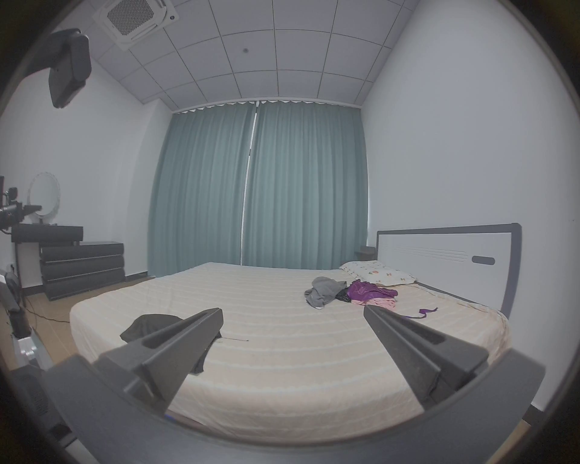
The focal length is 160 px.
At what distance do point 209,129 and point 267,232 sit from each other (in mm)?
1907

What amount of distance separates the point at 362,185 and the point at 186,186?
254.5 cm

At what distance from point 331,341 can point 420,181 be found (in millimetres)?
1364

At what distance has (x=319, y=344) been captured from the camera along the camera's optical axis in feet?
1.504

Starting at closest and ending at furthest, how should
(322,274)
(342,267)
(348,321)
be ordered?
(348,321), (322,274), (342,267)

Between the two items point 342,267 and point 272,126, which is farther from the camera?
point 272,126

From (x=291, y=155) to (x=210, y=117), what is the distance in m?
1.555

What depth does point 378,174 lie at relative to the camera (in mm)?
1732

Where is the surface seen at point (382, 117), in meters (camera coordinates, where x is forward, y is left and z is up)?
(1.486, -1.139, 1.406)

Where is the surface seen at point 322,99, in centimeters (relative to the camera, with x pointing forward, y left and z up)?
(200.5, -52.2, 211.1)

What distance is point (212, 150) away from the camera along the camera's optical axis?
6.611ft

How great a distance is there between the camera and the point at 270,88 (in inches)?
71.33

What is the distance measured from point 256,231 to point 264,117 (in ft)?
5.631

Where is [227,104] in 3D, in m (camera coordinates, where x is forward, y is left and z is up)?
(2.048, 1.027, 2.131)

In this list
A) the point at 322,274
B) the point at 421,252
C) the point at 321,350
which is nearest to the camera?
the point at 321,350

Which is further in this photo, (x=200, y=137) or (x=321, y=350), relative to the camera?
(x=200, y=137)

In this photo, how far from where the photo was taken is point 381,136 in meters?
1.588

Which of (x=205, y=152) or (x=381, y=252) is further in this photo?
(x=205, y=152)

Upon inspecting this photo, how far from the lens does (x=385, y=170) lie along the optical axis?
1.564 m

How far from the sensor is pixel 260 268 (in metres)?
1.660

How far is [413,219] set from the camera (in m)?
1.144

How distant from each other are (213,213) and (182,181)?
76.4cm

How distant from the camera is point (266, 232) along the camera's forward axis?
6.512 feet
